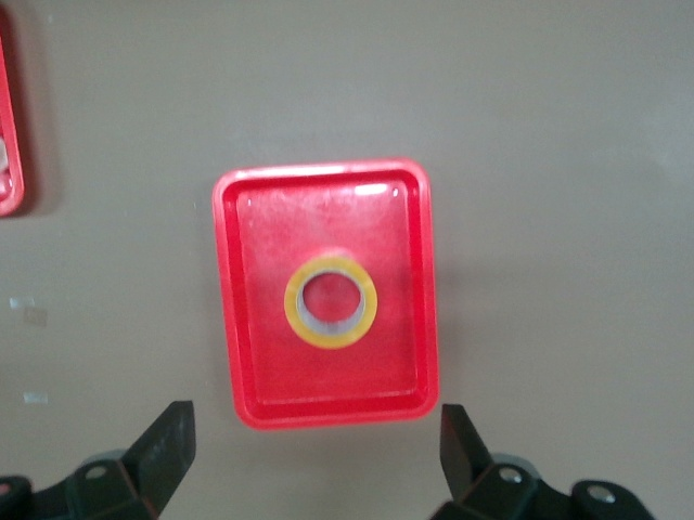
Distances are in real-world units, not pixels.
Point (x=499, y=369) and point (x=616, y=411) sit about 179 mm from each other.
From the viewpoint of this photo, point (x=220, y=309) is 556 mm away.
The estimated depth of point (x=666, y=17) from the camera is 525 mm.
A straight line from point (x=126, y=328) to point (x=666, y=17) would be 802 mm long.
